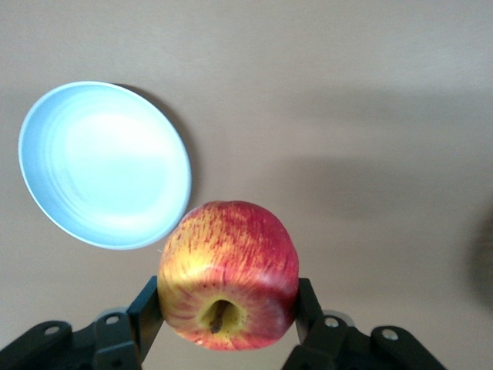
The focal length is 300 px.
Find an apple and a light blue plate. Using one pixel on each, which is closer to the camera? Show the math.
Apple: pixel (228, 271), depth ≈ 12.3 cm
Light blue plate: pixel (105, 165), depth ≈ 35.8 cm
Comparison: 12.3 < 35.8
Answer: apple
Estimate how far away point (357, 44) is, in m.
0.30
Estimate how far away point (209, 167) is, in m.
0.36
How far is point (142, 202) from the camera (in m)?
0.37
